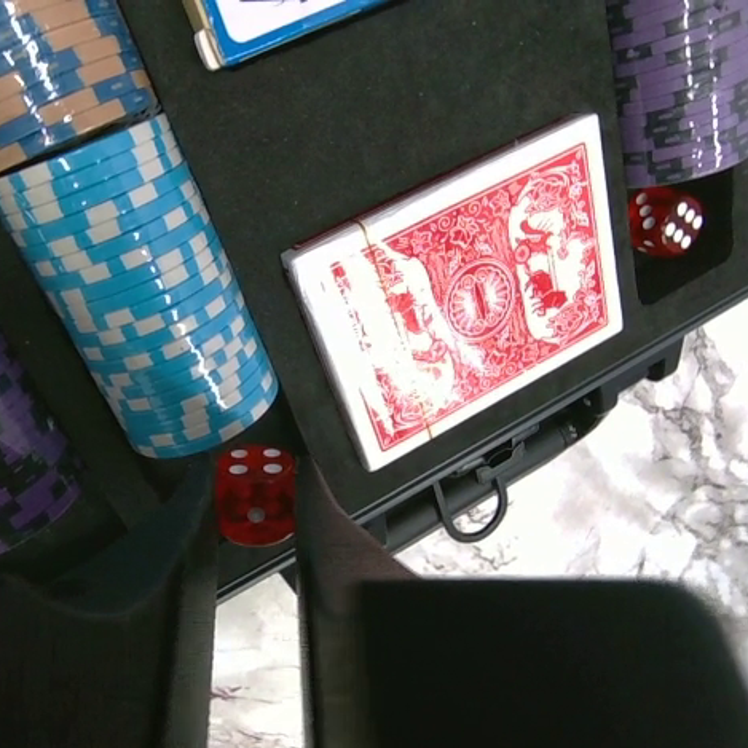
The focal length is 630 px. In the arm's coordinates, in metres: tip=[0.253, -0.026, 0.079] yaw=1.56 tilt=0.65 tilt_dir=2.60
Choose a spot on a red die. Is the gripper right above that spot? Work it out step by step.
Red die: pixel (255, 477)
Where the gripper would land: (259, 469)
Error right in the picture ~ -0.004 m
Error up in the picture ~ 0.004 m
Picture right, in the arm's axes = (cos(yaw), sin(yaw)) = (cos(1.56), sin(1.56)) = (0.011, 1.000)
Picture up, in the arm's axes = (-sin(yaw), cos(yaw)) = (-1.000, 0.011)
Move = error right * picture right + error up * picture up = -0.004 * (0.011, 1.000) + 0.004 * (-1.000, 0.011) = (-0.004, -0.004) m
Target = tip + move = (0.253, -0.026) + (-0.004, -0.004) = (0.249, -0.030) m
Length of the move = sqrt((-0.004)**2 + (-0.004)**2) = 0.006 m
Lined up (within 0.02 m)? 0.006 < 0.02, so yes
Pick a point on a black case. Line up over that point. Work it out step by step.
Black case: pixel (299, 139)
Where the gripper would land: (259, 469)
Error right in the picture ~ 0.015 m
Error up in the picture ~ 0.074 m
Picture right, in the arm's axes = (cos(yaw), sin(yaw)) = (cos(1.56), sin(1.56)) = (0.011, 1.000)
Picture up, in the arm's axes = (-sin(yaw), cos(yaw)) = (-1.000, 0.011)
Move = error right * picture right + error up * picture up = 0.015 * (0.011, 1.000) + 0.074 * (-1.000, 0.011) = (-0.074, 0.016) m
Target = tip + move = (0.253, -0.026) + (-0.074, 0.016) = (0.179, -0.010) m
Length of the move = sqrt((-0.074)**2 + 0.016**2) = 0.076 m
Lined up to begin with (within 0.02 m)? 0.076 >= 0.02, so no
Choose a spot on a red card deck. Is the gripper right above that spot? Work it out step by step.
Red card deck: pixel (461, 291)
Where the gripper would land: (259, 469)
Error right in the picture ~ 0.059 m
Error up in the picture ~ 0.038 m
Picture right, in the arm's axes = (cos(yaw), sin(yaw)) = (cos(1.56), sin(1.56)) = (0.011, 1.000)
Picture up, in the arm's axes = (-sin(yaw), cos(yaw)) = (-1.000, 0.011)
Move = error right * picture right + error up * picture up = 0.059 * (0.011, 1.000) + 0.038 * (-1.000, 0.011) = (-0.037, 0.059) m
Target = tip + move = (0.253, -0.026) + (-0.037, 0.059) = (0.216, 0.033) m
Length of the move = sqrt((-0.037)**2 + 0.059**2) = 0.070 m
Lined up (within 0.02 m)? 0.070 >= 0.02, so no
